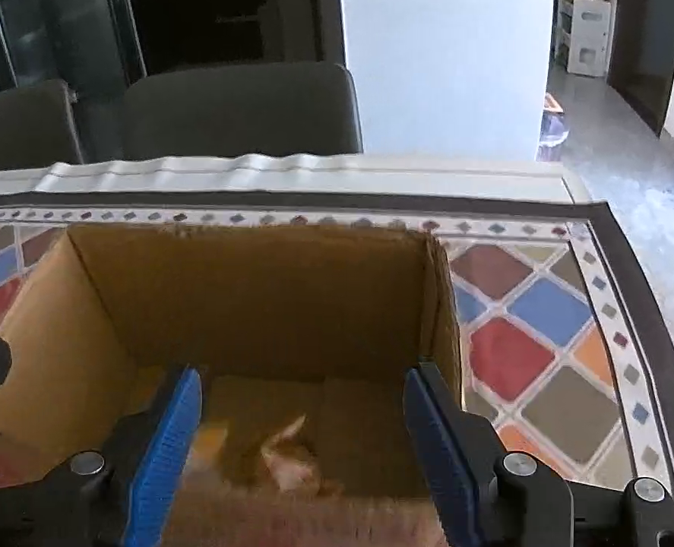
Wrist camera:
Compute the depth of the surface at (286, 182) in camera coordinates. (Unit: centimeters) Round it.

57 cm.

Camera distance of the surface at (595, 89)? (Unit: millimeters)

2677 mm.

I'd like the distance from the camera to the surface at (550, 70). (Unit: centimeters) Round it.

294 cm.

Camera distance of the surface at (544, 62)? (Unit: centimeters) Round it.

115 cm.

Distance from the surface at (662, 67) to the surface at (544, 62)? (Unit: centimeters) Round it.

181 cm.

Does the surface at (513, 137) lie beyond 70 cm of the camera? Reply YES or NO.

YES.

